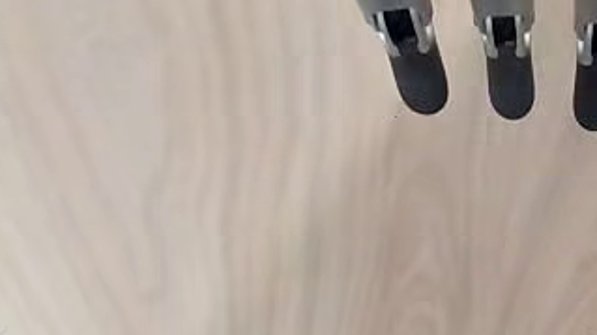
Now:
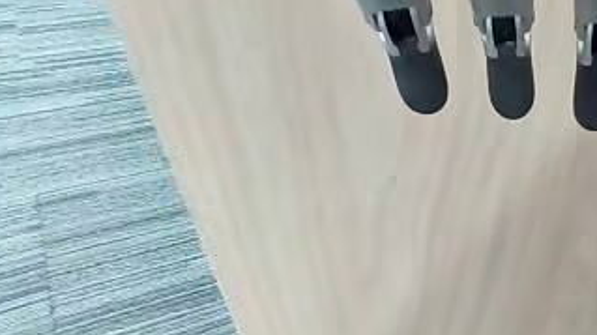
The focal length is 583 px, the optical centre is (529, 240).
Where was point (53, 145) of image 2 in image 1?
out of view
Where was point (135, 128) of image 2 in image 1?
out of view
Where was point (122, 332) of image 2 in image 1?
out of view
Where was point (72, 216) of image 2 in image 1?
out of view
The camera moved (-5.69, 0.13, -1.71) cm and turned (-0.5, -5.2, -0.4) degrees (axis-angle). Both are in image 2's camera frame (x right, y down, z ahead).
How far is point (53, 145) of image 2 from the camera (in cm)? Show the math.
Same point in image 1: out of view, so can't triangulate
Depth by eye ≈ 61.6 cm
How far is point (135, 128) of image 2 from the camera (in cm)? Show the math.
Same point in image 1: out of view, so can't triangulate
Depth by eye ≈ 65.7 cm
